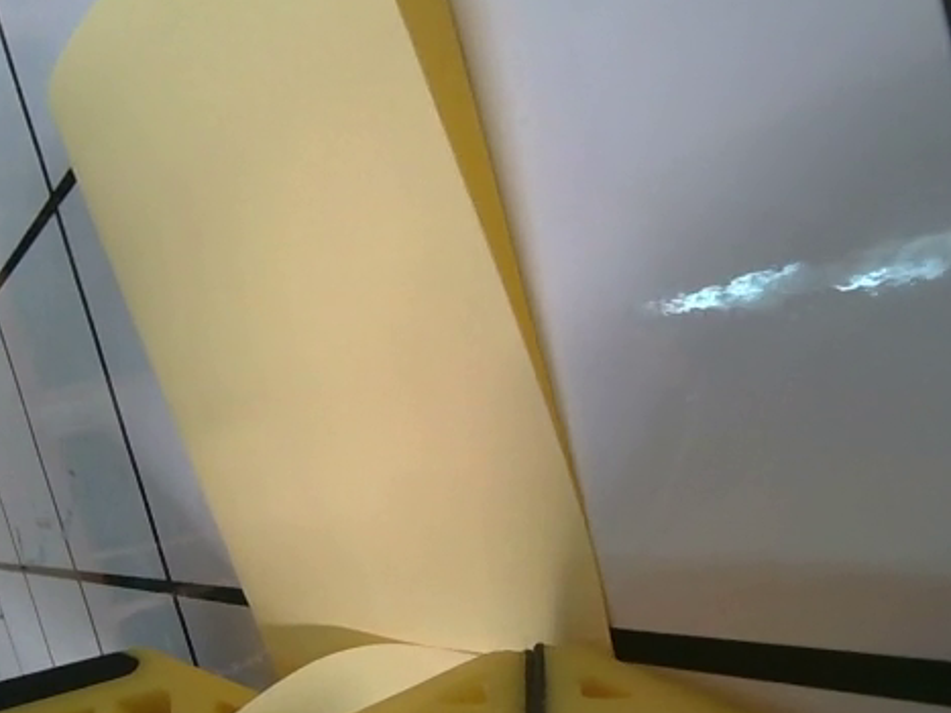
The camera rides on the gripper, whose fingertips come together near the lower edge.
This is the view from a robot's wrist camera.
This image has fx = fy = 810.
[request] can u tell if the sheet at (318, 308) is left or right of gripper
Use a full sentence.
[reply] Aligning the TCP with the sheet at (318, 308) requires a shift to the left.
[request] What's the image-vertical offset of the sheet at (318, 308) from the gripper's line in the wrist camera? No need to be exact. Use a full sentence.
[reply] In the eye-in-hand camera, the up/down gap between the gripper's aim and the sheet at (318, 308) is 3 centimetres up.
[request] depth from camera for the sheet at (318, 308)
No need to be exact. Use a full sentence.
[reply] Relative to the camera, the sheet at (318, 308) sits at a depth of 12 centimetres.
